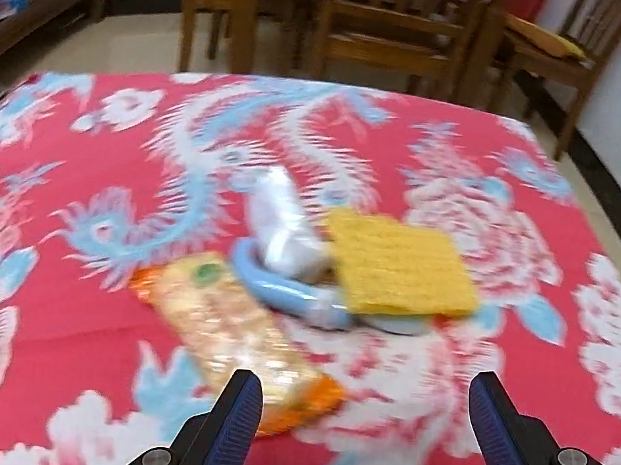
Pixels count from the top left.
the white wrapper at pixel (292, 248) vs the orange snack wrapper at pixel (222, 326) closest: the orange snack wrapper
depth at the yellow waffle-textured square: 200 millimeters
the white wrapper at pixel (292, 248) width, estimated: 29 millimeters
